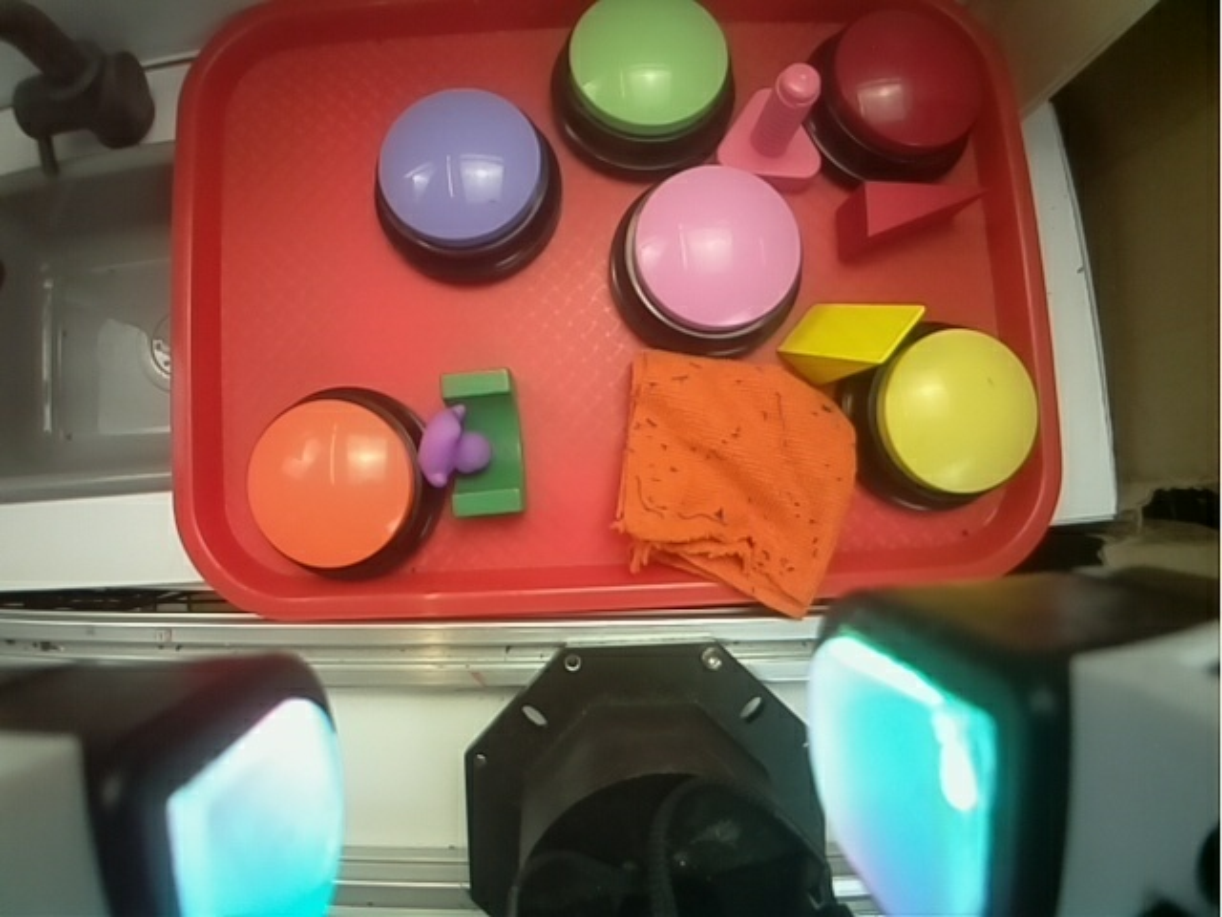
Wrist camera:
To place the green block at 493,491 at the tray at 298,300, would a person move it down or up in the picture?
Up.

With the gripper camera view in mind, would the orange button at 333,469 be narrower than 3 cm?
No.

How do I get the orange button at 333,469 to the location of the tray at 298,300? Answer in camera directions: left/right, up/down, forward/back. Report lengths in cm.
3.1 cm left; 7.9 cm up; 3.5 cm forward.

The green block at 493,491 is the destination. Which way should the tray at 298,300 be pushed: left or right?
Right.

